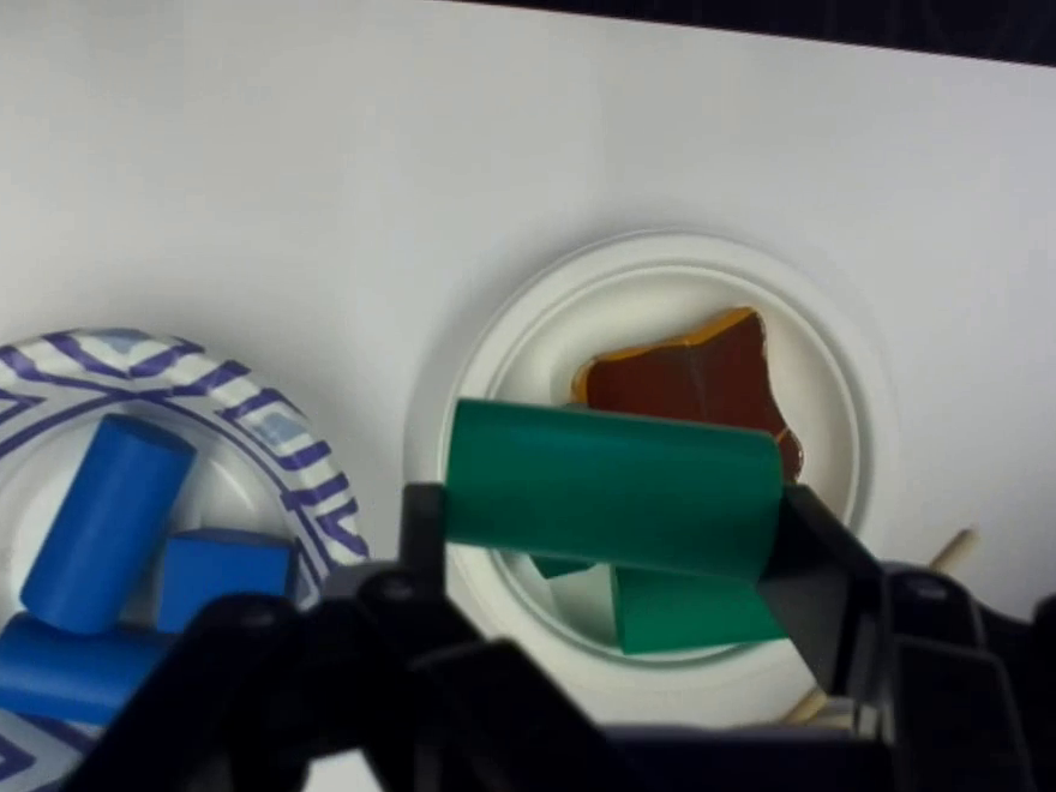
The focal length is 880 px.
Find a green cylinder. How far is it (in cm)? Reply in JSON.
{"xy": [643, 493], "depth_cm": 16.6}
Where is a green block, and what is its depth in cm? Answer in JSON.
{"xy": [681, 610], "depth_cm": 26.4}
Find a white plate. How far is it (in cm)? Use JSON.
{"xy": [649, 283], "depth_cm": 28.7}
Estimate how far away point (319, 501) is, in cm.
25.2
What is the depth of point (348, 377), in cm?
28.8
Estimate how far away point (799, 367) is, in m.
0.30
